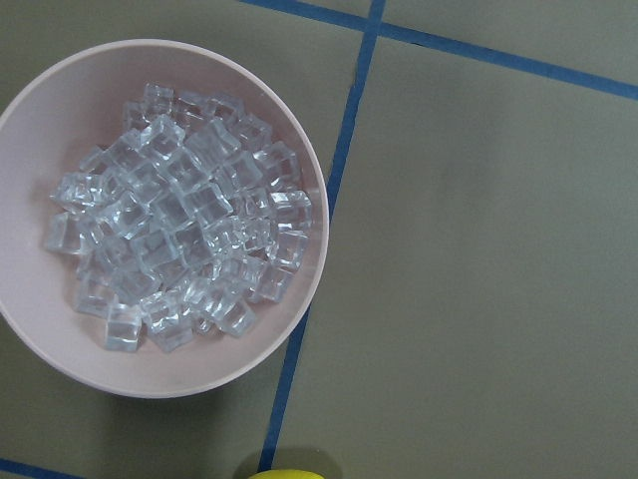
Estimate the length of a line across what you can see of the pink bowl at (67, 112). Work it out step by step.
Actual size: about 20.0 cm
Edge pixels: (163, 41), (163, 396)
Apparent size = 396 - 41 = 355 px
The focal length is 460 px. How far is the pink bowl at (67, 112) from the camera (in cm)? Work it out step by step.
Depth = focal length * actual size / apparent size = 460 * 20.0 / 355 = 25.9 cm
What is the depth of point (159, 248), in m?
0.30
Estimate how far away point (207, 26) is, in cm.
34.6
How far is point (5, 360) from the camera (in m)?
0.36
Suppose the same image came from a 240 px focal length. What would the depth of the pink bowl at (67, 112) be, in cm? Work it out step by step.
Depth = focal length * actual size / apparent size = 240 * 20.0 / 355 = 13.5 cm
